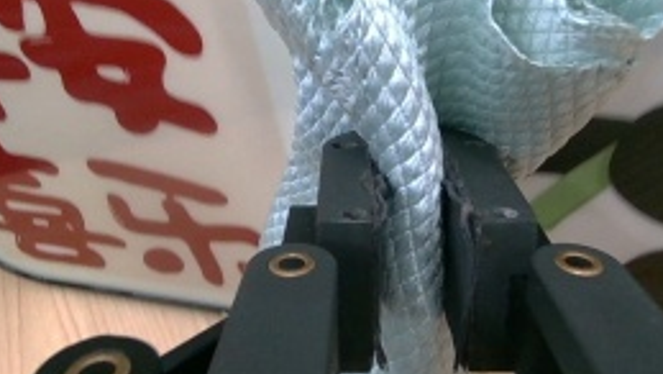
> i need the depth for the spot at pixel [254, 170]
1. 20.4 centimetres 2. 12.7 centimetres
2
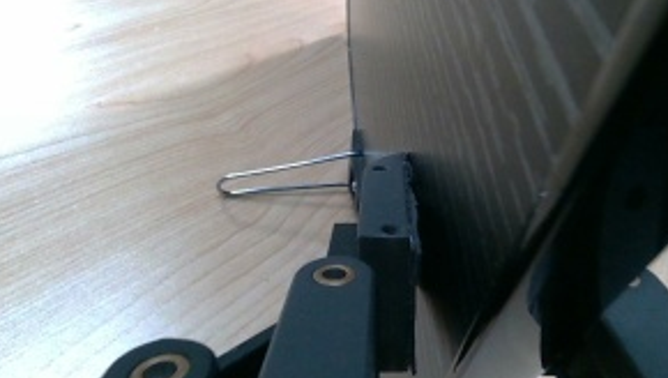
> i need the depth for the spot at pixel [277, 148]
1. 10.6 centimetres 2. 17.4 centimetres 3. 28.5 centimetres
3
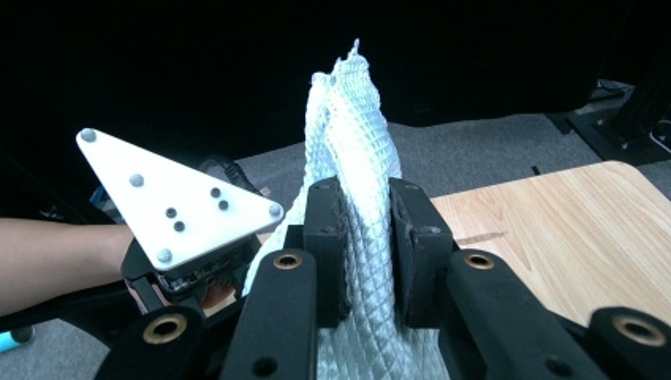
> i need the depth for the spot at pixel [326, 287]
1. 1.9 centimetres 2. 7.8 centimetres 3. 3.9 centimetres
2
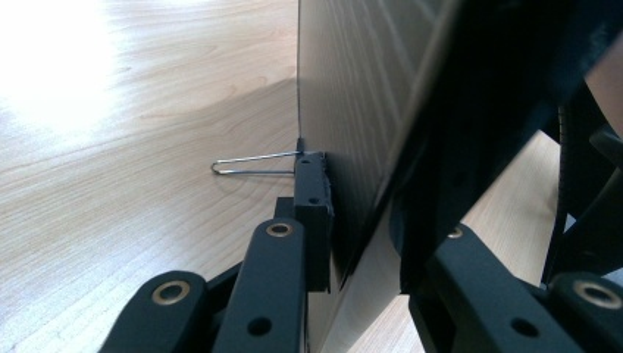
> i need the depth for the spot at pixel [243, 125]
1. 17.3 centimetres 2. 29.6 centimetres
2
